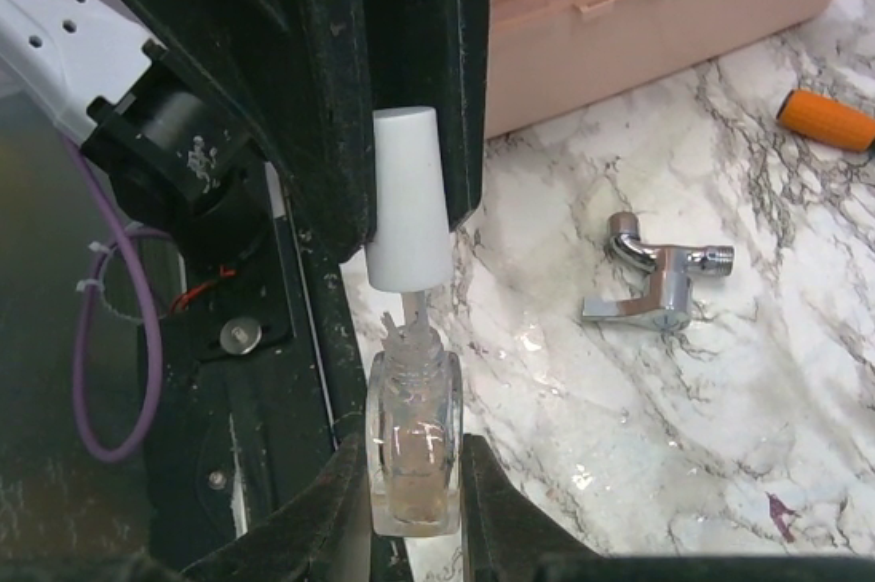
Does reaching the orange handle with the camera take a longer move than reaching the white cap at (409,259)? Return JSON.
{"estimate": "yes"}
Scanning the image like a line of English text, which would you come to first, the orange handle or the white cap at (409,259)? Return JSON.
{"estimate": "the white cap"}
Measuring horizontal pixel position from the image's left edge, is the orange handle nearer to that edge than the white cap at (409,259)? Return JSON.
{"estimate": "no"}
